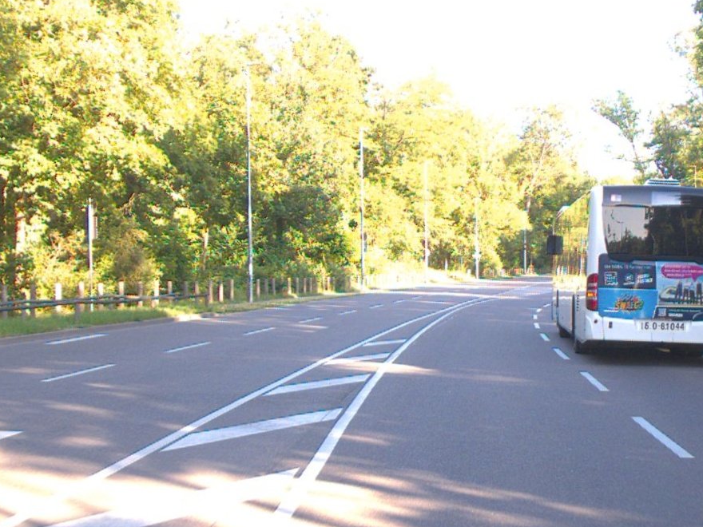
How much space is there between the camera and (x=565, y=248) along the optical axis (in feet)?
93.2

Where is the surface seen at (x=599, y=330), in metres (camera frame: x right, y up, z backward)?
(3.97, -1.02, -20.43)

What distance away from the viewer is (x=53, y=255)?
145ft

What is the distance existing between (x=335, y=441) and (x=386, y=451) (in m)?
0.81

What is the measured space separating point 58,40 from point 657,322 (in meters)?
25.2

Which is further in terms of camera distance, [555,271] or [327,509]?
[555,271]

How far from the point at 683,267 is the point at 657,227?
749 millimetres

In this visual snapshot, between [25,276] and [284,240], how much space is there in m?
36.3

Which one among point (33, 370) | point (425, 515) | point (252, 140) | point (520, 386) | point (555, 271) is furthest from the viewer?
point (252, 140)

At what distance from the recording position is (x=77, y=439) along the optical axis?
12.2 metres

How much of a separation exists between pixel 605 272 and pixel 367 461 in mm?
10529

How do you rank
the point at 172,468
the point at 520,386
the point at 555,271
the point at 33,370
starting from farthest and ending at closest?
the point at 555,271, the point at 33,370, the point at 520,386, the point at 172,468

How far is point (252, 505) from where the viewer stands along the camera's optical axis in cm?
869

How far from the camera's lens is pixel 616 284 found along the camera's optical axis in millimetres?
20412

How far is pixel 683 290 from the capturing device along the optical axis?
2027 cm

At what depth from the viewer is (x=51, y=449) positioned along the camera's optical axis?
11.5 metres

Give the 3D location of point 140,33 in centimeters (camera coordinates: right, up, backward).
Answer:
(-678, 710, -4254)

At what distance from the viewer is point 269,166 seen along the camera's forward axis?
59567 millimetres

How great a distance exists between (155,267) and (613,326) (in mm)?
29280

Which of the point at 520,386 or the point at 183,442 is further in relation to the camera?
the point at 520,386

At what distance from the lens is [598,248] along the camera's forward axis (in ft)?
67.0

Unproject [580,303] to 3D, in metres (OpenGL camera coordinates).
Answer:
(4.11, -0.69, -22.89)
